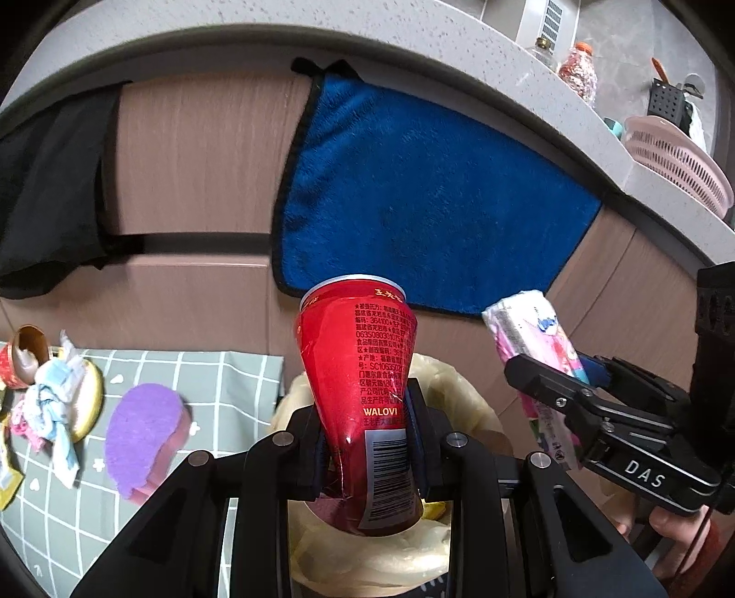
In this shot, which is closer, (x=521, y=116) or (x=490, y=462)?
(x=490, y=462)

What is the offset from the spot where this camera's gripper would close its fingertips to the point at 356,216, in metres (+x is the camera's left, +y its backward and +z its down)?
(0.009, -0.083, -0.108)

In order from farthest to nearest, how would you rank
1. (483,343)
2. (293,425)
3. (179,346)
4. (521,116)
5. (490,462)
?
(483,343) → (179,346) → (521,116) → (293,425) → (490,462)

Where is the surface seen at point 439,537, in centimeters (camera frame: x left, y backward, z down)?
(-5.4, -15.6, 17.1)

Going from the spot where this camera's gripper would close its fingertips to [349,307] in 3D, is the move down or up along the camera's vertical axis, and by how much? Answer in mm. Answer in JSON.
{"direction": "up", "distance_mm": 36}

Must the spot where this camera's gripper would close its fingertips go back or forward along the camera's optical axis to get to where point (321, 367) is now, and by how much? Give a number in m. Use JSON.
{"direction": "back", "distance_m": 0.038}

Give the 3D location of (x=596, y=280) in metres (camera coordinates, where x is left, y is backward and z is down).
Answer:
(-0.328, -0.308, -0.043)

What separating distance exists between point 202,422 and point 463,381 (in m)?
0.27

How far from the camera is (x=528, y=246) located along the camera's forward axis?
0.916ft

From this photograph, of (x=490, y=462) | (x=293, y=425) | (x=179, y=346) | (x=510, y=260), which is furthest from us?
(x=510, y=260)

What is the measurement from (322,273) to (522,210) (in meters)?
0.21

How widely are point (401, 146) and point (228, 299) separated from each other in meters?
0.20

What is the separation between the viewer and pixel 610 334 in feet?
0.94

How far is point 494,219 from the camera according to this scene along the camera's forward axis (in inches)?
9.63

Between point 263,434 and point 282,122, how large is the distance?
10.46 inches

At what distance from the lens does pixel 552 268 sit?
316 mm

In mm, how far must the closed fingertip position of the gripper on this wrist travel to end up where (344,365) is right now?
44

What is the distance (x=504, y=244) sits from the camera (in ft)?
0.88

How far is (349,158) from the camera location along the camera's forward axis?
0.18 m

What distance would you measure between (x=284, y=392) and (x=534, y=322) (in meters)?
0.27

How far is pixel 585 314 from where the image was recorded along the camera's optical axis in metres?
0.33

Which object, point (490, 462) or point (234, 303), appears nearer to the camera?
point (490, 462)

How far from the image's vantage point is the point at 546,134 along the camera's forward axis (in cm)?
19.2

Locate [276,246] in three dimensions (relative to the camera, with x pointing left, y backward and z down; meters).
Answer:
(0.068, -0.200, -0.048)

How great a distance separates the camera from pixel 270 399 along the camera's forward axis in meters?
0.27

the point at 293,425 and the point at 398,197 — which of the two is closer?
the point at 293,425

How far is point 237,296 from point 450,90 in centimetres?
25.6
